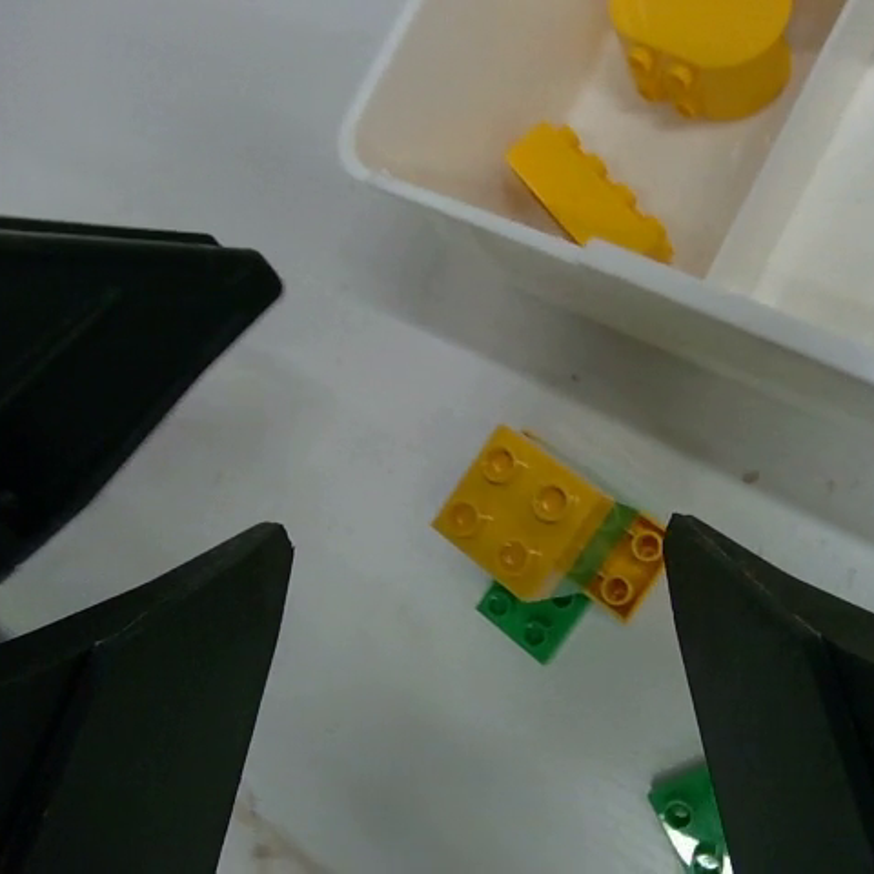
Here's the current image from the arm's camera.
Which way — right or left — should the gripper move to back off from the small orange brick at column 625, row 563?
Left
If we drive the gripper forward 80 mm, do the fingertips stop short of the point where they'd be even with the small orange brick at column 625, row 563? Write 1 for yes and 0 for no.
0
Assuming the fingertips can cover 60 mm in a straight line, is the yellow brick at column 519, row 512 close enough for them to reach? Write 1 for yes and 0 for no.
1
